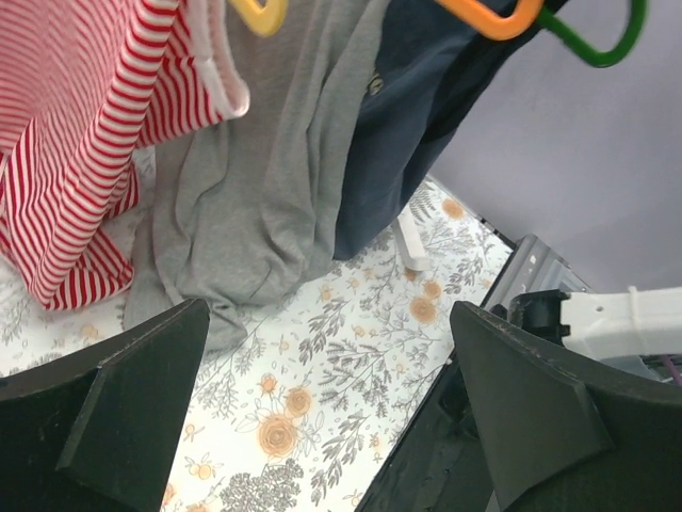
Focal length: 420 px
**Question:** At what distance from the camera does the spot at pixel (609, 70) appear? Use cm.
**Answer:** 54.5 cm

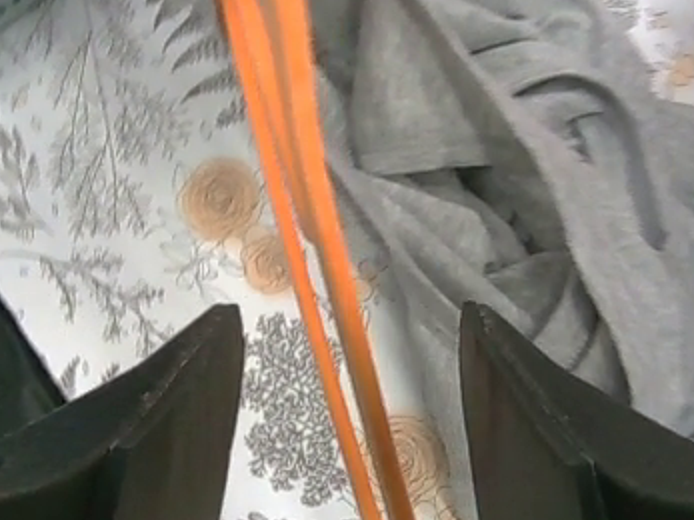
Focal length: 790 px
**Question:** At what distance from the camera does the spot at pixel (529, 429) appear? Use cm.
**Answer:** 9.0 cm

